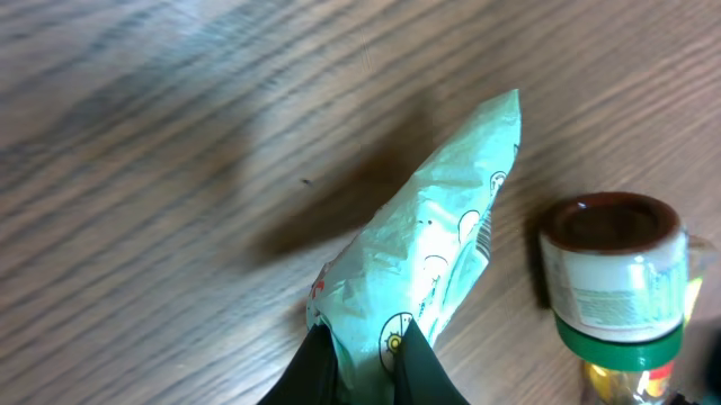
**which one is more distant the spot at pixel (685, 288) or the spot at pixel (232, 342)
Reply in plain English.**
The more distant is the spot at pixel (685, 288).

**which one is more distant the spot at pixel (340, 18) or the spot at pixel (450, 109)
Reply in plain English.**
The more distant is the spot at pixel (450, 109).

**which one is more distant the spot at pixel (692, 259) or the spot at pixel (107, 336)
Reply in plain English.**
The more distant is the spot at pixel (692, 259).

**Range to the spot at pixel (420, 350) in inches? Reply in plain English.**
Roughly 2.8 inches from the viewpoint.

